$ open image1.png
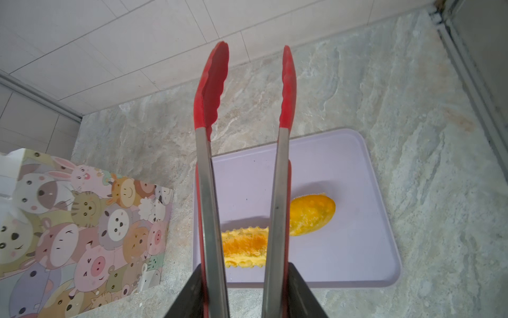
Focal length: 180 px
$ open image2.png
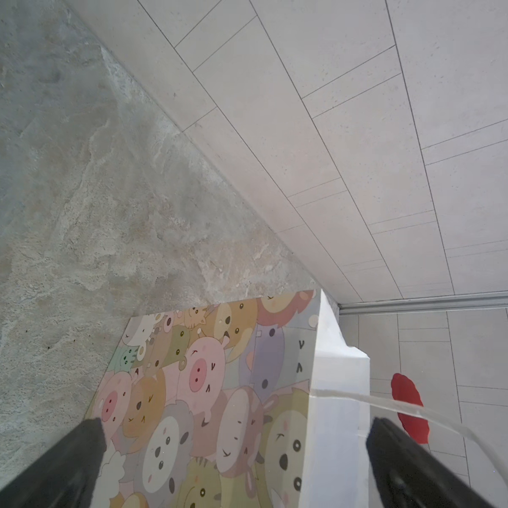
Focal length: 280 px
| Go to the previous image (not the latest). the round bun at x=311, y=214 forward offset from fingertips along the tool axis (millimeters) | 175 |
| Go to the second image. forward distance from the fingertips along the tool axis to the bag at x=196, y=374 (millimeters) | 121 |
